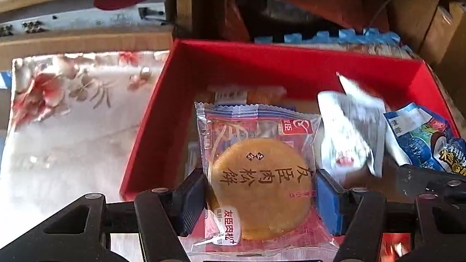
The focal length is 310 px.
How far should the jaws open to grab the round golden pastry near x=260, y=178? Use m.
About 0.046 m, judging by the image.
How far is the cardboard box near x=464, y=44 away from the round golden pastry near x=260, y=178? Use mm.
~452 mm
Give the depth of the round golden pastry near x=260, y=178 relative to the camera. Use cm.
13.6 cm, roughly.
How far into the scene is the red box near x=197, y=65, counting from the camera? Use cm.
It's 32.9 cm away.
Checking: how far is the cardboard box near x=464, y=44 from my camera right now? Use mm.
Its depth is about 418 mm.
